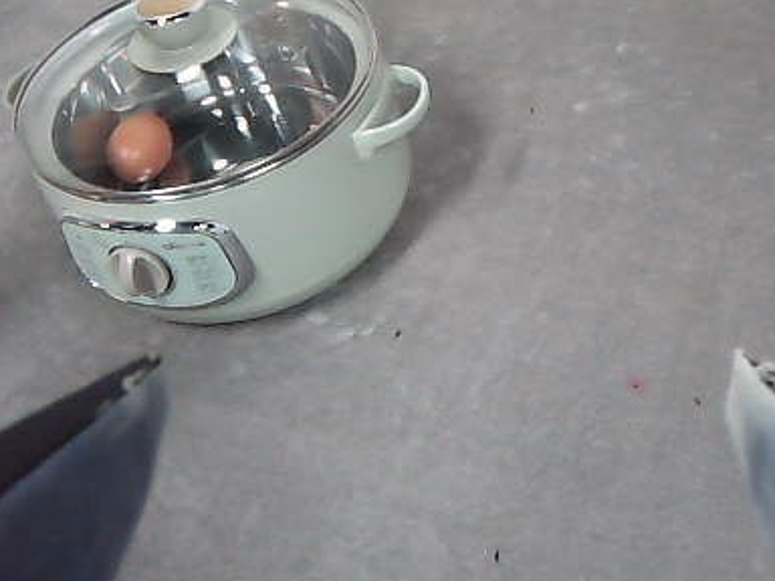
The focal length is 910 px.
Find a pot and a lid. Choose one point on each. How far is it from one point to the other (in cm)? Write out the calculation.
Pot: pixel (257, 239), depth ≈ 54.7 cm
Lid: pixel (241, 57), depth ≈ 66.1 cm
Gap in the image plane ≈ 13.3 cm
Depth gap = 66.1 - 54.7 = 11.4 cm
Total distance = √(gap in the image plane² + depth gap²) = √(13.3² + 11.4²) = 17.5 cm
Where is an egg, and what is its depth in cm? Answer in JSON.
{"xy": [138, 144], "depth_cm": 63.6}
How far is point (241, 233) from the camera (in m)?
0.54
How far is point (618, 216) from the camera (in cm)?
64.2
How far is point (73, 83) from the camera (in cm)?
63.5
